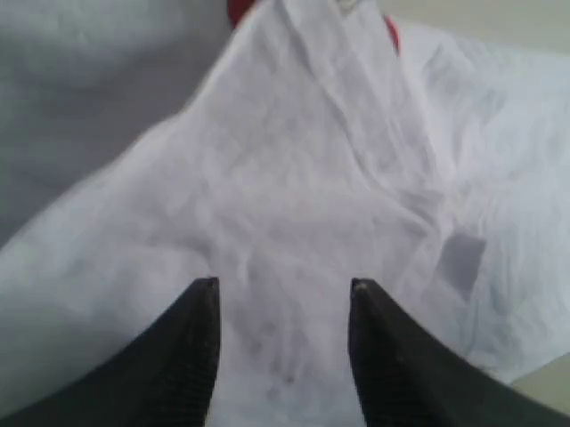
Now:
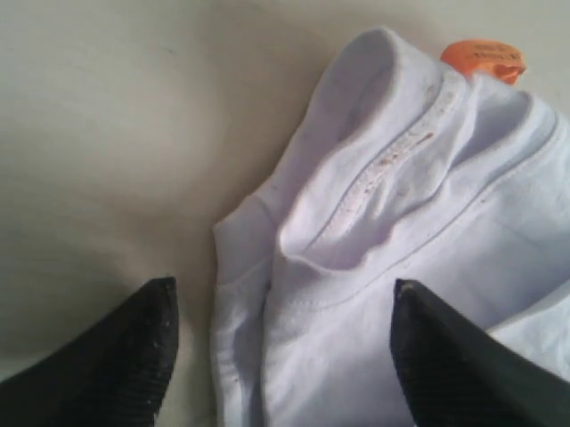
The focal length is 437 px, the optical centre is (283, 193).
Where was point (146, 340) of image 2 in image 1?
on the gripper
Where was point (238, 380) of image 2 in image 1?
out of view
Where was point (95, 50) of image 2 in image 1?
out of view
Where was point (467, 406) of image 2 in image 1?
on the gripper
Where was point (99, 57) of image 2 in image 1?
out of view
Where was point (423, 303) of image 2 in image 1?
on the gripper
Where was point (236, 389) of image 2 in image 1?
out of view
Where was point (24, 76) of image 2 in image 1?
out of view
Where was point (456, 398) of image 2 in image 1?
on the gripper
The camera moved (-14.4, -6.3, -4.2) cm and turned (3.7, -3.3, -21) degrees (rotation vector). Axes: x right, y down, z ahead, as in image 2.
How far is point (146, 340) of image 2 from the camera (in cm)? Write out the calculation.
Same point in image 1: it moves with the camera, so can't triangulate
Estimated depth ≈ 9.5 cm
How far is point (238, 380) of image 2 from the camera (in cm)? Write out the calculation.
Same point in image 1: out of view, so can't triangulate
Estimated depth ≈ 14.2 cm
